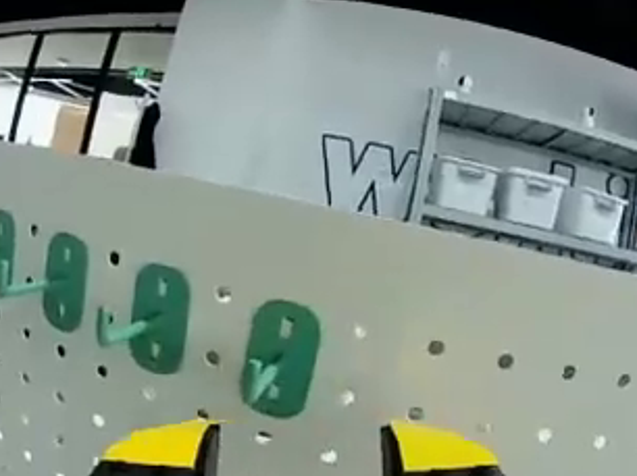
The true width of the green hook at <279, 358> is 2.5 cm.
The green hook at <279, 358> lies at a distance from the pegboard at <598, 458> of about 13.4 cm.
